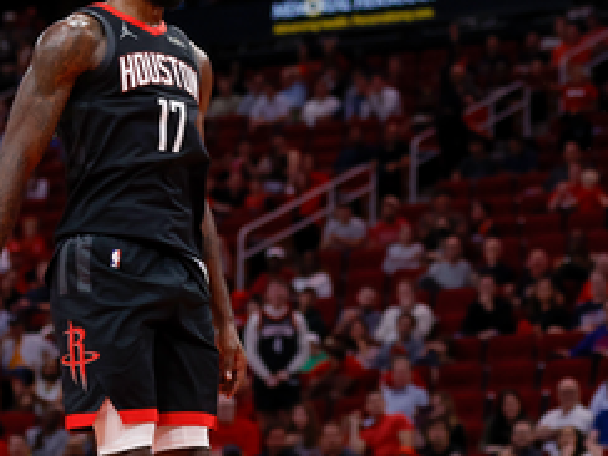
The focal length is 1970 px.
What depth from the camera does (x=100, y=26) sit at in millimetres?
6905

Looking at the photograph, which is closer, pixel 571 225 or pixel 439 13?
pixel 571 225

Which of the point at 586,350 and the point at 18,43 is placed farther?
the point at 18,43

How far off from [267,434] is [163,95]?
10.6m

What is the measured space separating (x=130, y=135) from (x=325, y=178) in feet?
54.1

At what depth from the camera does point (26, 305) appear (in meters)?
21.4

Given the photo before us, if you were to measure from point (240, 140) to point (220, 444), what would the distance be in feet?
26.9

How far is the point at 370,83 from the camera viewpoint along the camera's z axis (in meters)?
25.3

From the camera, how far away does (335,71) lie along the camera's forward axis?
26282mm

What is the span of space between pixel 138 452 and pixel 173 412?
271 mm

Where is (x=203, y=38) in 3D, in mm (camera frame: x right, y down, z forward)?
(-1497, -2810, 29371)

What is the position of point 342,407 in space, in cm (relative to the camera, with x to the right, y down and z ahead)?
(34, 156, 1739)

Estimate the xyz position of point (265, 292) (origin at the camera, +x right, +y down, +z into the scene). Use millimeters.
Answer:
(-373, 630, 19444)

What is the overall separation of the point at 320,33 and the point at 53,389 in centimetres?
1034

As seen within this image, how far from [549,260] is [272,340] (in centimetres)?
291

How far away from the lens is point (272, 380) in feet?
59.0

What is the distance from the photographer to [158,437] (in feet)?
22.4

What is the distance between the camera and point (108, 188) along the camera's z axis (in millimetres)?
6871

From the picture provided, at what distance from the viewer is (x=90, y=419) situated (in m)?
6.67

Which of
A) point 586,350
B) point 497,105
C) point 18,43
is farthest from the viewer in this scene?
point 18,43

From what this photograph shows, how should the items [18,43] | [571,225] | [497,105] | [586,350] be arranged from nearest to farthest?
[586,350] < [571,225] < [497,105] < [18,43]

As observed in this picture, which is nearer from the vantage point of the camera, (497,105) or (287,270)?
(287,270)

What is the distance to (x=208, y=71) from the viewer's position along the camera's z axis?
24.0ft
